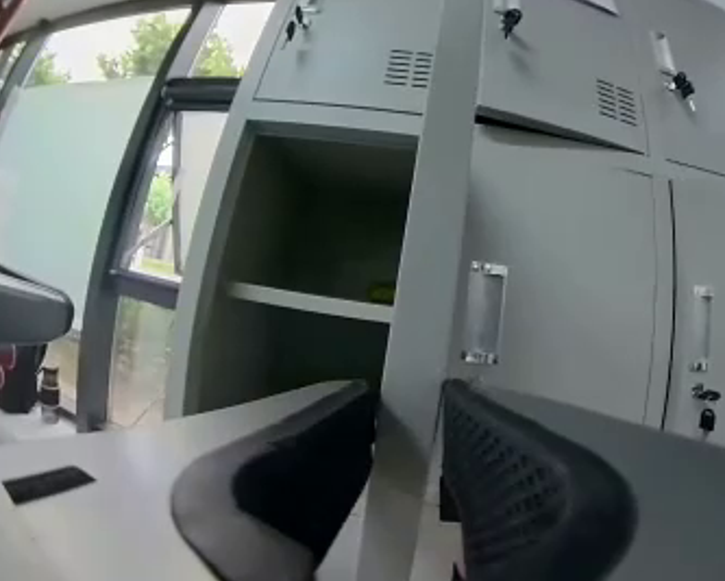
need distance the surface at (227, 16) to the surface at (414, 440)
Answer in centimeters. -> 202.2
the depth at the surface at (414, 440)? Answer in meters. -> 0.119
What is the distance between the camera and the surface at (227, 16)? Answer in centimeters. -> 131.4
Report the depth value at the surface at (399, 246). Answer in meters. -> 0.745
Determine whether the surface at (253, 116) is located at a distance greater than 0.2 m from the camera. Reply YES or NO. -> YES.
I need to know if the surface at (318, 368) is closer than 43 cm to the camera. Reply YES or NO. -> NO.
